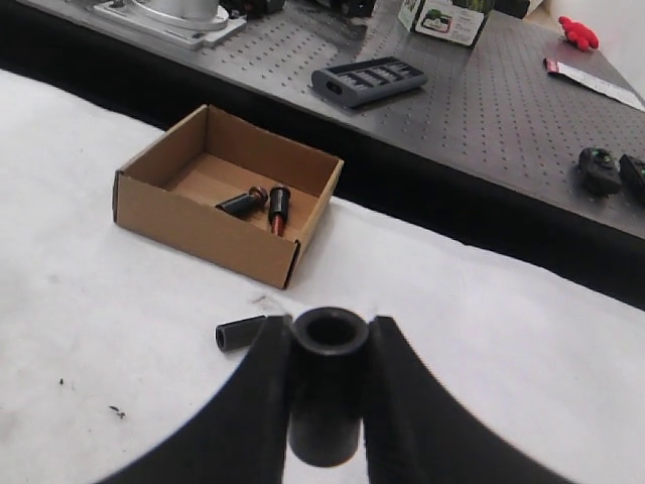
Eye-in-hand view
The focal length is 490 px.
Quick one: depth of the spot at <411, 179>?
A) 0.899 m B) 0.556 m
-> B) 0.556 m
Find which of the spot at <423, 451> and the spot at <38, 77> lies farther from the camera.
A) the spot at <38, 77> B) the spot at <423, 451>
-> A) the spot at <38, 77>
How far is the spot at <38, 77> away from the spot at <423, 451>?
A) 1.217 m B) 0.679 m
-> B) 0.679 m
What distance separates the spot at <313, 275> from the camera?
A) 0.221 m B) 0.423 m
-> B) 0.423 m
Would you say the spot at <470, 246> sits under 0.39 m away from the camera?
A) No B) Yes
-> A) No
